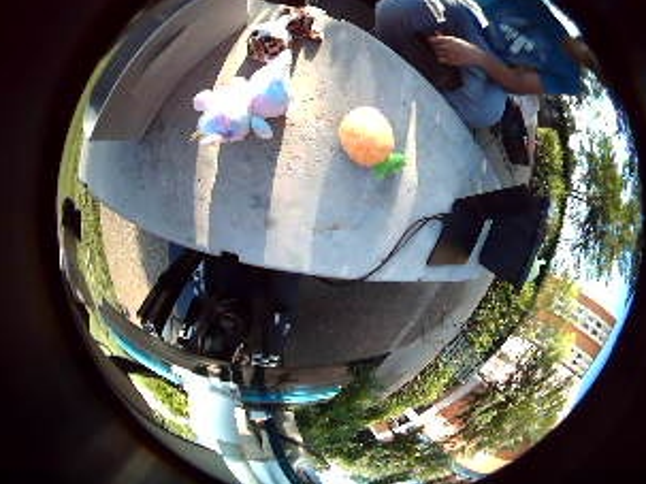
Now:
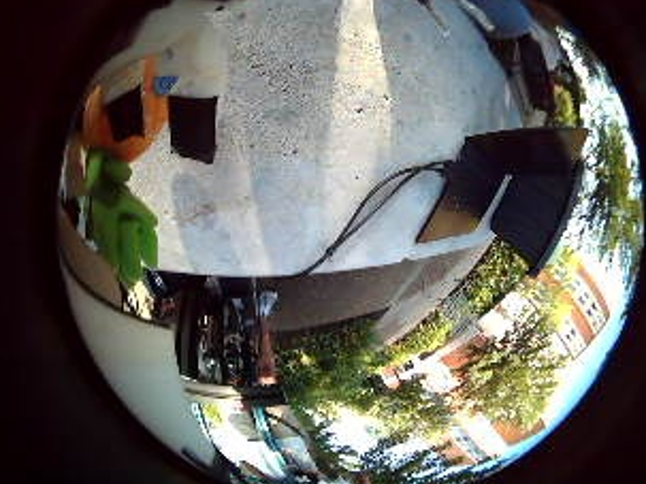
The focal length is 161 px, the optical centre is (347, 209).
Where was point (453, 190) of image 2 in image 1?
[450, 232]
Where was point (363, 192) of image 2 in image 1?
[404, 230]
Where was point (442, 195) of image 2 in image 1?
[442, 235]
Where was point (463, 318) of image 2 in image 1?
[464, 366]
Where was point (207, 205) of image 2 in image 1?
[336, 227]
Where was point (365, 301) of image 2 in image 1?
[367, 344]
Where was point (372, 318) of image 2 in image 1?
[371, 364]
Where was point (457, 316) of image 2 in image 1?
[457, 364]
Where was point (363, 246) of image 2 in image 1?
[398, 263]
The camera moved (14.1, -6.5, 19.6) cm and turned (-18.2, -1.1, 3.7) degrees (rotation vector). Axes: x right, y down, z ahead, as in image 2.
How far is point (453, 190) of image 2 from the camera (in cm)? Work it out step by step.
Same point in image 1: (450, 232)
Lens distortion: too large to triangulate
Estimated depth ≈ 29.3 cm
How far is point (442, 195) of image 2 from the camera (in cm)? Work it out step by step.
Same point in image 1: (442, 235)
Lens distortion: too large to triangulate
Estimated depth ≈ 29.1 cm
